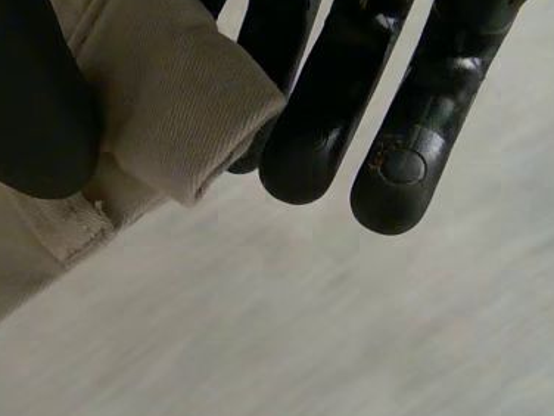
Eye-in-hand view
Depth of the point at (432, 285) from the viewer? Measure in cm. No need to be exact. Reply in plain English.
In this image, the depth of the point at (432, 285) is roughly 61 cm.
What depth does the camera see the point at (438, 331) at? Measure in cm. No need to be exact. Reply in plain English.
The z-distance from the camera to the point at (438, 331) is 60 cm.
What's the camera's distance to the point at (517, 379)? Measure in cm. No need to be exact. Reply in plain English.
From where the picture was taken, the point at (517, 379) is about 62 cm away.
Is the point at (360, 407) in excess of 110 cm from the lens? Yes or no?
No.
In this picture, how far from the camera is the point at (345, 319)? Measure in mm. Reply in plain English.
The point at (345, 319) has a depth from the camera of 570 mm.
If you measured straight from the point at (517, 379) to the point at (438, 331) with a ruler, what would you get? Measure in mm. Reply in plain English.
The actual distance between the point at (517, 379) and the point at (438, 331) is close to 103 mm.
